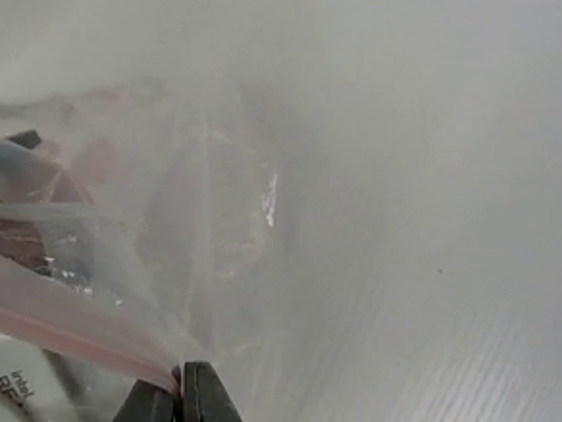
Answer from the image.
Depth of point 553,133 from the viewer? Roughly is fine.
40 cm

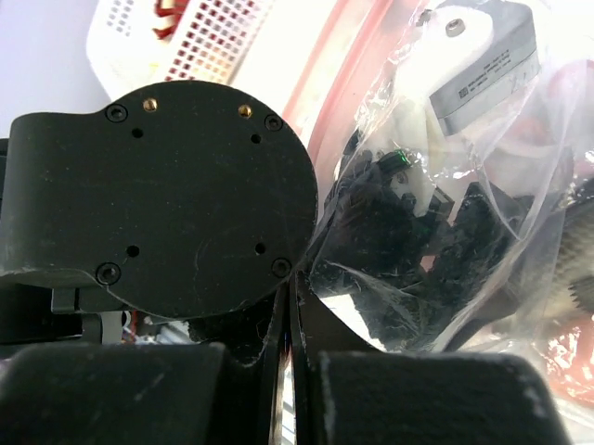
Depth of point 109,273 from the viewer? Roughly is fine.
10 cm

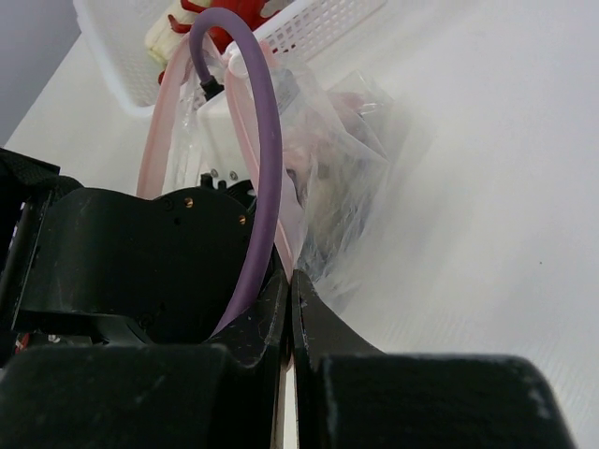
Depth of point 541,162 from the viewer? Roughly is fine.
32 cm

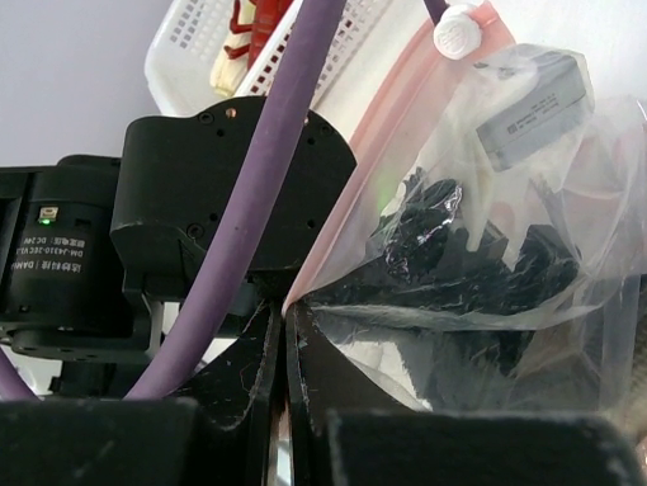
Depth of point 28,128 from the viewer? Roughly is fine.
72 cm

